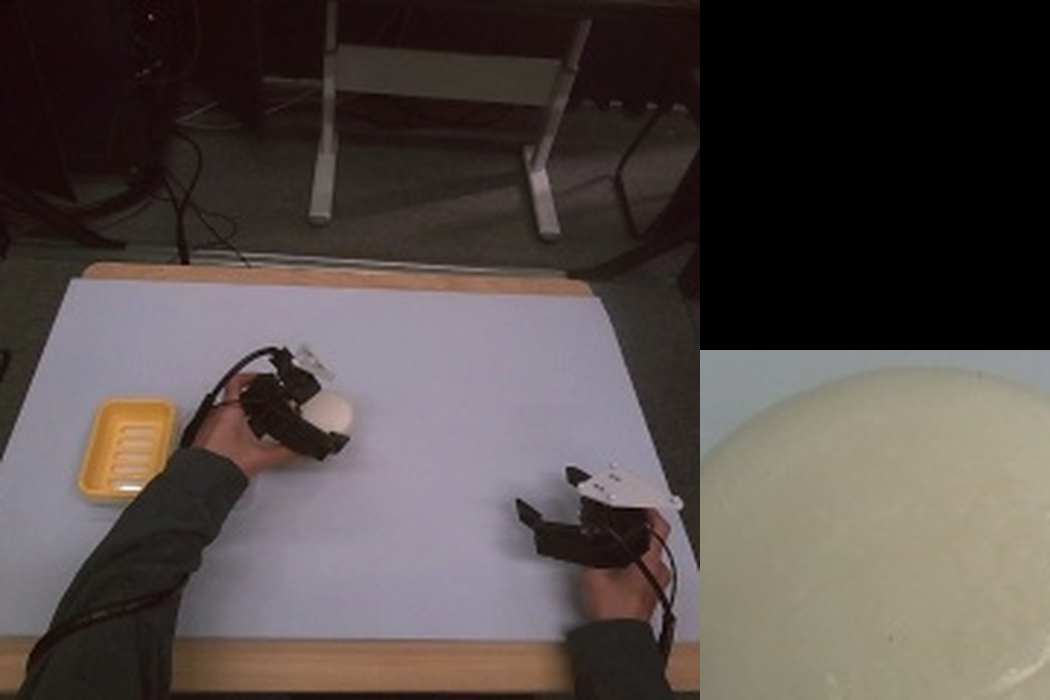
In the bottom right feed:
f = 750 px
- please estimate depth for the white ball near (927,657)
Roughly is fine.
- 7 cm, roughly.
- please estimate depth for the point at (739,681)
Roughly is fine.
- 7 cm, roughly.
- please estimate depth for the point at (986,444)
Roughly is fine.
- 8 cm, roughly.
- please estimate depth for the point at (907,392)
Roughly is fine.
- 9 cm, roughly.
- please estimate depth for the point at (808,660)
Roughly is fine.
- 7 cm, roughly.
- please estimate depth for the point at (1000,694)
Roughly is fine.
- 7 cm, roughly.
